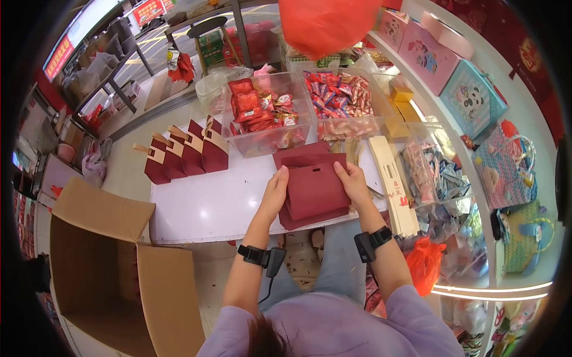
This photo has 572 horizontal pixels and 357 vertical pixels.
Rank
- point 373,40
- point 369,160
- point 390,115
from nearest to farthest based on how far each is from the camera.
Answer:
point 390,115 < point 369,160 < point 373,40

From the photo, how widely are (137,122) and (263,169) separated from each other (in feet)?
6.223

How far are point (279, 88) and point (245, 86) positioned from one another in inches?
26.54

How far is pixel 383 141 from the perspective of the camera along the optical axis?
573 millimetres

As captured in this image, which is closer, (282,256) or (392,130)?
(282,256)

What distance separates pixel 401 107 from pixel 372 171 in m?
0.334

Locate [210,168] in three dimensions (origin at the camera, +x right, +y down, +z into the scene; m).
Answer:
(-0.267, -0.038, 0.558)

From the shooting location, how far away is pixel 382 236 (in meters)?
0.359

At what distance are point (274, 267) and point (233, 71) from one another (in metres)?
0.977

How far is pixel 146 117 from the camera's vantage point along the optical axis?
4.691 feet

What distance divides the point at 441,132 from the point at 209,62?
2231mm

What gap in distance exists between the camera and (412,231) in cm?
46.3

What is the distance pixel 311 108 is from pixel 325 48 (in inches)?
18.62

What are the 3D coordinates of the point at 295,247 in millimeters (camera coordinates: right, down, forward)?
(19, 364, 940)

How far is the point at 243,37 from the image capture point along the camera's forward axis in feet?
3.473

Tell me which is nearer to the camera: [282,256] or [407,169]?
[282,256]

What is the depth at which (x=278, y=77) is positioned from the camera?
1063 mm

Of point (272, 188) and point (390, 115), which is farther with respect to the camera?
point (390, 115)

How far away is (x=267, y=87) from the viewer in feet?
3.424

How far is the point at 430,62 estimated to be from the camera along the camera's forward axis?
0.501 m

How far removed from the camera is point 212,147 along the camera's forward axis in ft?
1.745

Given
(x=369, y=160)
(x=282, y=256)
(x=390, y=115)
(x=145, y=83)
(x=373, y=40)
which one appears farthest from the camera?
(x=145, y=83)

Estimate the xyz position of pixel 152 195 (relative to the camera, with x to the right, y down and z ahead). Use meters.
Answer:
(-0.532, 0.060, 0.549)
